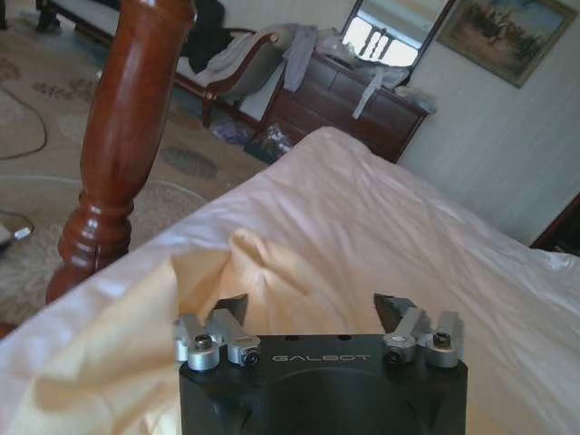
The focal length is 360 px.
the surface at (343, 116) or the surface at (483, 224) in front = The surface at (483, 224)
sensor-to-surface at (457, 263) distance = 2.6 feet
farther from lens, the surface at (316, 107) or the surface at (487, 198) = The surface at (487, 198)
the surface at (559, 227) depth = 10.4 feet
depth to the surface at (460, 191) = 11.0 feet
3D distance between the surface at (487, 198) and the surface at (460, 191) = 0.8 feet
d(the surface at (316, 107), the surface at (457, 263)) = 7.7 feet
